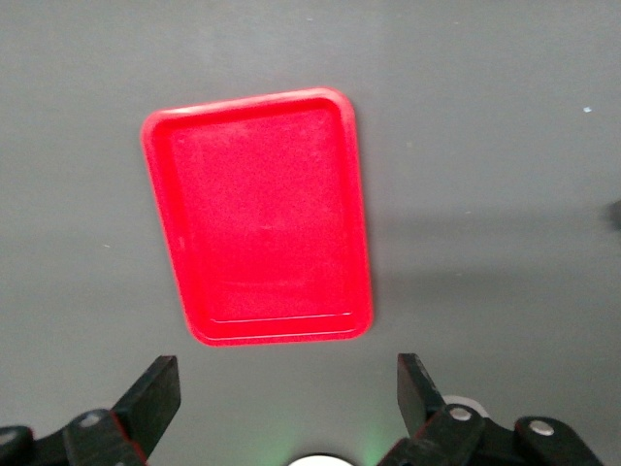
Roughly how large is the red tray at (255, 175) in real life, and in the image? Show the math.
True size ≈ 33.2 cm
Opposite edges: (245, 98), (268, 342)
Size in pixels = √((268 - 245)² + (342 - 98)²) = 245 px
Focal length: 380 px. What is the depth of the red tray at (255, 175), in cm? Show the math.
Distance = focal length · true size / size in pixels = 380 · 33.2 / 245 = 51.5 cm
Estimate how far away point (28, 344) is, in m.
0.61
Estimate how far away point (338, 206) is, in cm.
49.8
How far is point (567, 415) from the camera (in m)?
0.56
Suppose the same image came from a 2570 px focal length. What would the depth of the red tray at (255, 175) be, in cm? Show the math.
Distance = focal length · true size / size in pixels = 2570 · 33.2 / 245 = 348.3 cm
